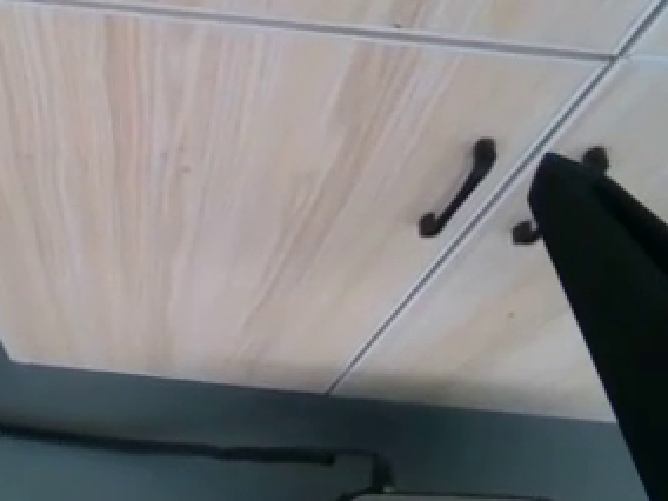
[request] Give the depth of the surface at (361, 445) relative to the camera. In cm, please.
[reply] 112.4 centimeters.
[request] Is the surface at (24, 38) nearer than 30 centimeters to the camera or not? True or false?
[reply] False.
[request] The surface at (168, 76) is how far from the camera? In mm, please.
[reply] 471 millimeters.
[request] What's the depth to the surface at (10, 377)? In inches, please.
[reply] 41.0 inches.
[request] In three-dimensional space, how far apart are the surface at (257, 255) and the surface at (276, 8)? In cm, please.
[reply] 31.4 centimeters.
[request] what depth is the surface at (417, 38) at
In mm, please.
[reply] 449 millimeters.
